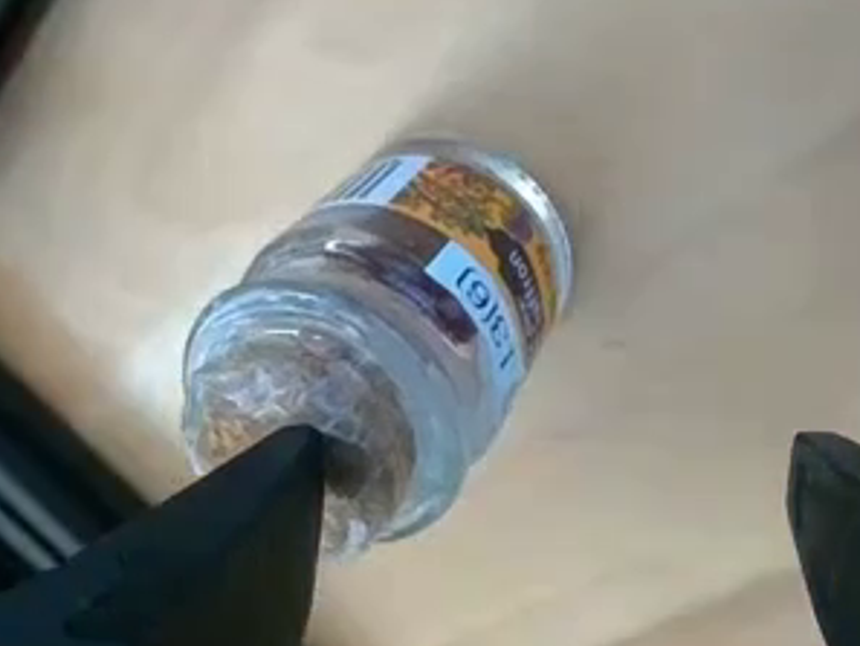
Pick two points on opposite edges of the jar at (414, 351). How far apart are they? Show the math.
Actual size ≈ 3.7 cm
Endpoints: (259, 254), (509, 412)
Apparent size = √((509 - 259)² + (412 - 254)²) = 296 px
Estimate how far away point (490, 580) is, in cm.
19.2
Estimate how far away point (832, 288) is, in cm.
13.6
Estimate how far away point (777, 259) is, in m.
0.137
